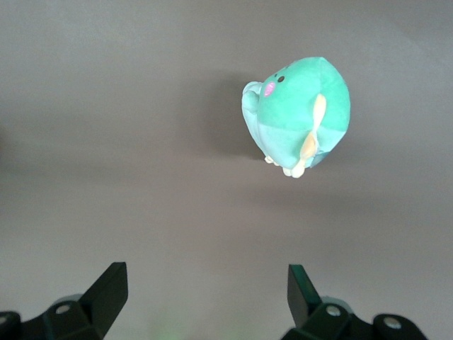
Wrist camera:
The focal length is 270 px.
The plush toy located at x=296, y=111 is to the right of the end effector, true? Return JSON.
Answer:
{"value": true}
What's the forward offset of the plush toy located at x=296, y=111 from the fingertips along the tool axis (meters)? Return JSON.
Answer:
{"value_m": 0.128}
